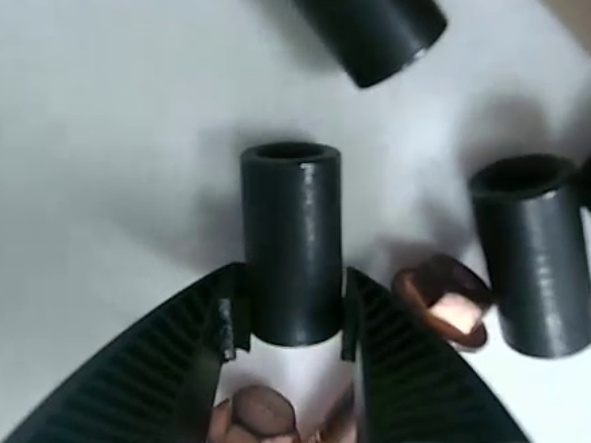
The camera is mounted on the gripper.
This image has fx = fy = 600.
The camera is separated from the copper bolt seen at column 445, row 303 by 112 mm.
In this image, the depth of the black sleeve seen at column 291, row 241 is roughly 109 mm.
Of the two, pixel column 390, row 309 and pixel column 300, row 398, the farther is pixel column 300, row 398.
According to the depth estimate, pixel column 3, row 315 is 129 mm from the camera.
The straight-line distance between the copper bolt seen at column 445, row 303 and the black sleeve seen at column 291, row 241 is 31 mm.
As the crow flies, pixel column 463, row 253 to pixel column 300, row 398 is 51 mm.
